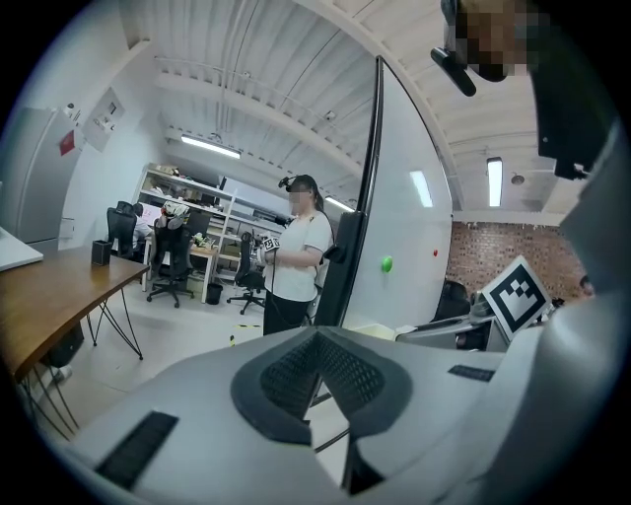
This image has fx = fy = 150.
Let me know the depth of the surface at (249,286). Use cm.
Approx. 241.3 centimeters.
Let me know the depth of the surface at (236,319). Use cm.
Approx. 198.2 centimeters.
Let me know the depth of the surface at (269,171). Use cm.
Approx. 374.4 centimeters.
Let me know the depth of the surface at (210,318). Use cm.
Approx. 175.4 centimeters.
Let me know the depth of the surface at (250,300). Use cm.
Approx. 245.6 centimeters.
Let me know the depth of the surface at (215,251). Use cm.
Approx. 238.7 centimeters.
